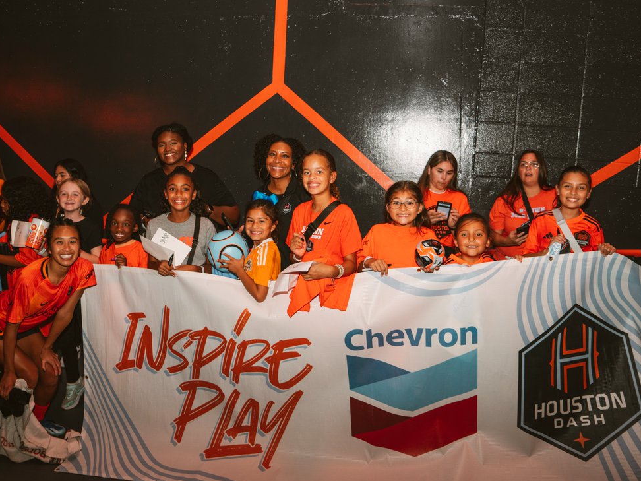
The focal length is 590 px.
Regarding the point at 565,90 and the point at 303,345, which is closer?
the point at 303,345

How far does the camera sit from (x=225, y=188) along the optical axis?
15.7ft

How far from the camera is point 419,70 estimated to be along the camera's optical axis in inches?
215

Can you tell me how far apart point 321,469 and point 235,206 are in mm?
2219

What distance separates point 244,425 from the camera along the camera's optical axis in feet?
11.3

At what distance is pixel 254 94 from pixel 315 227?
255 cm

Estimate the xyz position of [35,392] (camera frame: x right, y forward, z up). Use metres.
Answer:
(-1.90, 3.91, -1.01)

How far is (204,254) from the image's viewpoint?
407 centimetres

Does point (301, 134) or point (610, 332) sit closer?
point (610, 332)

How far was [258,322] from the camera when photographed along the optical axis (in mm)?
3436

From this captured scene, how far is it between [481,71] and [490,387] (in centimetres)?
318

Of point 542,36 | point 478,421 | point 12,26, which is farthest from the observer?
point 12,26

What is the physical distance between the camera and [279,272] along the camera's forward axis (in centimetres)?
359

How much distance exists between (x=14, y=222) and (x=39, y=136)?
2.56 meters

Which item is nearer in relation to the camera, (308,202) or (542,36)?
(308,202)

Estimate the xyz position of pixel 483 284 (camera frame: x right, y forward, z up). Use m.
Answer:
(0.92, 3.35, -0.25)

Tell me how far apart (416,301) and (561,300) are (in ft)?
2.67

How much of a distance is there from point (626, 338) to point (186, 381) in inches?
100

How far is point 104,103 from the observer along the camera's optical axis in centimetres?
604

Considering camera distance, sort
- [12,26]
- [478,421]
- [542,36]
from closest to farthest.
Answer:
[478,421] → [542,36] → [12,26]

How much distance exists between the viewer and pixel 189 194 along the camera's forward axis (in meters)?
4.07

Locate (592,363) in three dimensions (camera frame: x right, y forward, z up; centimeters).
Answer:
(153, 332, -69)

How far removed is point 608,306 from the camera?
10.9 feet
